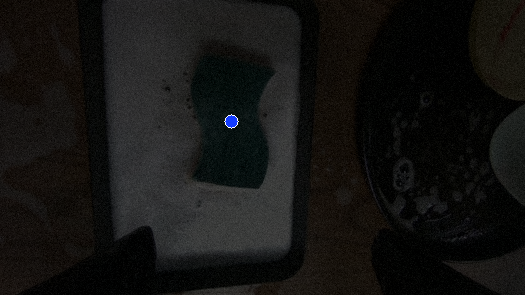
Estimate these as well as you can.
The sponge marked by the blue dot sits 0.15 m from the gripper's fingertips.
